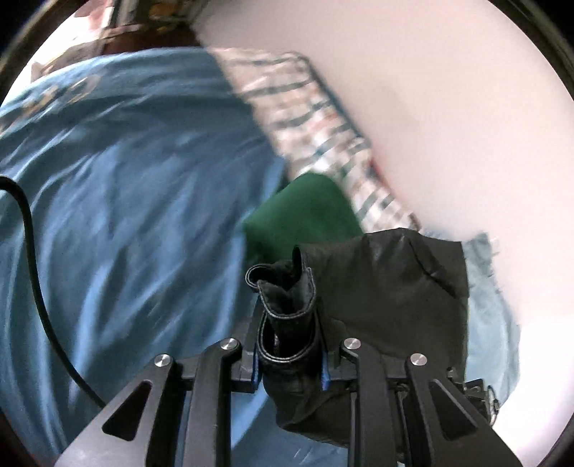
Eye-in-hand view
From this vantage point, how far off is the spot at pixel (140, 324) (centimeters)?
24.3 centimeters
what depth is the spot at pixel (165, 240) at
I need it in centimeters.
30.9 centimeters
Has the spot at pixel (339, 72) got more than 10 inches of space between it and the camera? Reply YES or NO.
YES
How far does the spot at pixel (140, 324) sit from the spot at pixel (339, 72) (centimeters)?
112.3 centimeters
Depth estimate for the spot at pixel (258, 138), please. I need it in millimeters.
494 millimeters
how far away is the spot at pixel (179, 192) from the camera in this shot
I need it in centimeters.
34.3 centimeters
